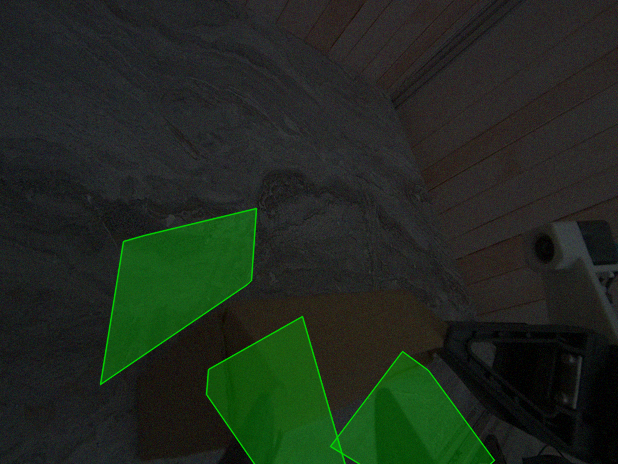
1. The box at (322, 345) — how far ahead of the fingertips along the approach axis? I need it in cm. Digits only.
4.0
